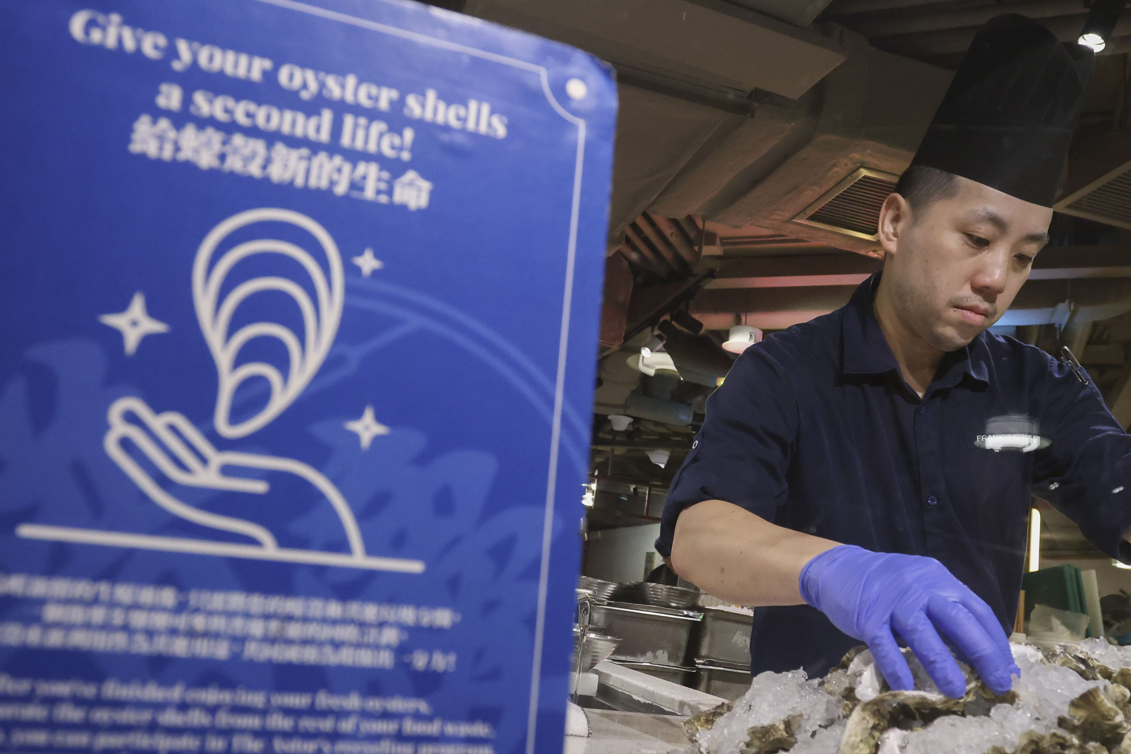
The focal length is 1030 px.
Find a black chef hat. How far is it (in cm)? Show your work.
Position in the image: (1011, 110)
Endpoints: (979, 182), (1047, 28)
Span in pixels = √((1047 − 979)² + (182 − 28)²) = 168 px
Physical span ≈ 18.0 cm
Distance from the camera = focal length × physical span ÷ span in pixels = 1030 × 18.0 ÷ 168 = 110.4 cm
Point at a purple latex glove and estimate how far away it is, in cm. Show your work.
Position in the image: (909, 616)
Endpoints: (809, 563), (1017, 671)
Span in pixels = √((1017 − 809)² + (671 − 563)²) = 234 px
Physical span ≈ 20.0 cm
Distance from the camera = focal length × physical span ÷ span in pixels = 1030 × 20.0 ÷ 234 = 88.0 cm
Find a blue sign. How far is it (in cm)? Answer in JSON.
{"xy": [187, 484], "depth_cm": 40.0}
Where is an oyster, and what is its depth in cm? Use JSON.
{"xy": [875, 727], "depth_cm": 77.4}
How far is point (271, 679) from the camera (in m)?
0.403
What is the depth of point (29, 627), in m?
0.384
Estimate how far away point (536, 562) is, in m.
0.438
